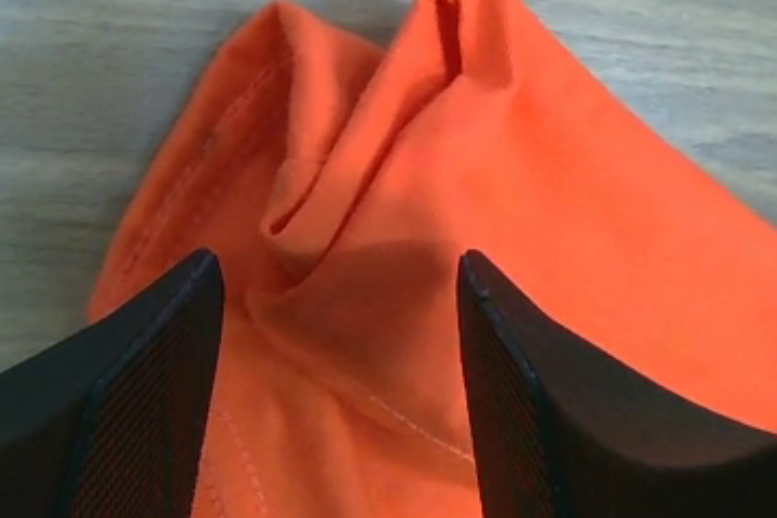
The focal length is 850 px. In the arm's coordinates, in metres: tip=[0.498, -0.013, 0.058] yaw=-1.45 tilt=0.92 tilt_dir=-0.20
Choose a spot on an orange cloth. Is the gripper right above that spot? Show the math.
Orange cloth: at (337, 163)
Spot straight below the gripper: (333, 269)
Error right in the image ≈ -0.001 m
Error up in the image ≈ 0.019 m
Image right, in the arm's axes = (cos(yaw), sin(yaw)) = (cos(-1.45), sin(-1.45)) = (0.121, -0.993)
Image up, in the arm's axes = (-sin(yaw), cos(yaw)) = (0.993, 0.121)
Move = error right × image right + error up × image up = -0.001 × (0.121, -0.993) + 0.019 × (0.993, 0.121) = (0.019, 0.003) m
New position = tip + move = (0.498, -0.013) + (0.019, 0.003) = (0.517, -0.010) m
Distance to move = √(0.019² + 0.003²) = 0.019 m
Lined up (within 0.02 m)? 0.019 < 0.02, so yes
